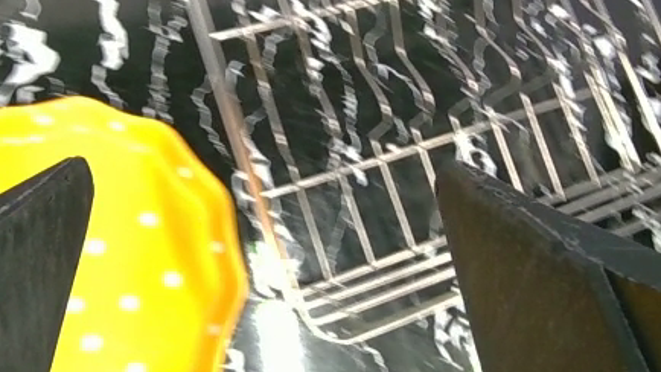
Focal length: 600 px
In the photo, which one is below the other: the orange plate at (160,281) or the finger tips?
the orange plate at (160,281)
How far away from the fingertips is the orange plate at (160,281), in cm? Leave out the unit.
20.2
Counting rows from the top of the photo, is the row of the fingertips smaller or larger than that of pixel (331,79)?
larger
